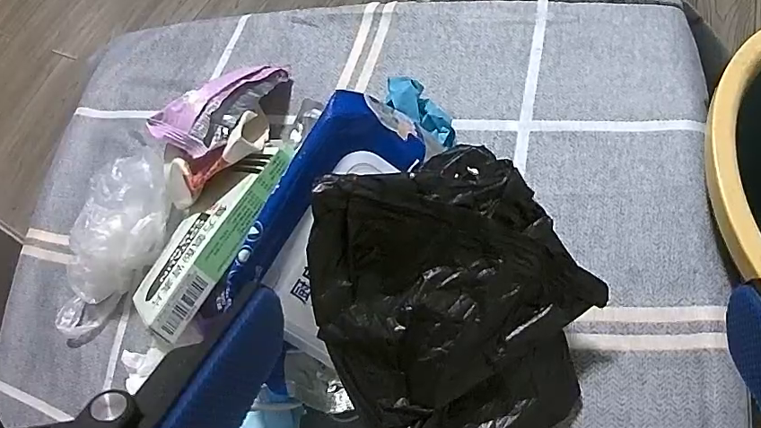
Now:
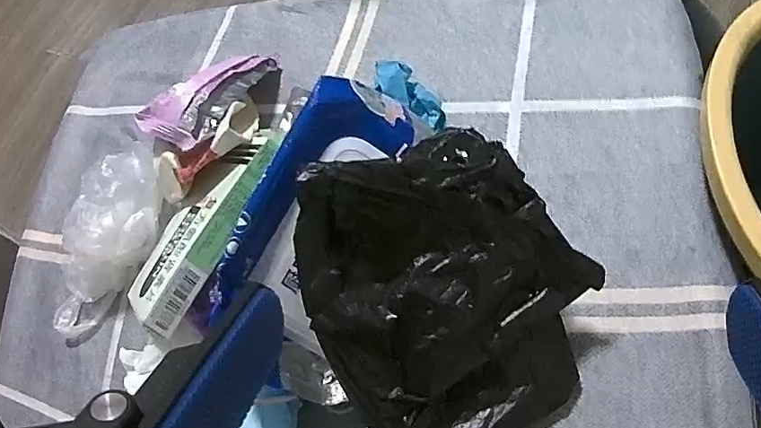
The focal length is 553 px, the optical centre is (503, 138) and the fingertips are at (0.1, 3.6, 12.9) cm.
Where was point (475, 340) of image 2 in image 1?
[480, 354]
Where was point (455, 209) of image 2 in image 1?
[465, 225]
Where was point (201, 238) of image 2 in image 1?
[210, 245]
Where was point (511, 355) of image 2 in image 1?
[515, 370]
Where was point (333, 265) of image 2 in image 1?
[344, 276]
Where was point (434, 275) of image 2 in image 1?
[443, 289]
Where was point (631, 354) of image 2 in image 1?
[631, 371]
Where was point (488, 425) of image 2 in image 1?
out of view
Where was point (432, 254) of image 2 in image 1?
[442, 268]
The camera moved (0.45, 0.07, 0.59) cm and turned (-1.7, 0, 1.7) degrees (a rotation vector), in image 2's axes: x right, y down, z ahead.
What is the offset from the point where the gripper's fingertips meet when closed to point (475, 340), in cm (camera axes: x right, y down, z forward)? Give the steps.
Match in image 1: (480, 354)
Lens distortion: too large to triangulate
Estimated depth ≈ 21.6 cm
Right of the camera ≈ -1.2 cm
Down from the camera ≈ 8.3 cm
From the fingertips = (right, down, depth) - fingertips = (-1.2, 8.3, 21.6) - (0.1, 3.6, 12.9) = (-1.3, 4.7, 8.7) cm
If I closed now, would that point be between the fingertips? no
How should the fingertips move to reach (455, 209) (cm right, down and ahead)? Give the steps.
Match in image 1: (465, 225)
Lens distortion: too large to triangulate
Estimated depth ≈ 21.5 cm
Right of the camera = (x - centre x) · depth / focal length = (455 - 503) · 21.5 / 553 = -1.9 cm
Down from the camera = (y - centre y) · depth / focal length = (209 - 138) · 21.5 / 553 = 2.8 cm
From the fingertips = (right, down, depth) - fingertips = (-1.9, 2.8, 21.5) - (0.1, 3.6, 12.9) = (-2.0, -0.8, 8.6) cm
If I closed now, would that point be between the fingertips? no
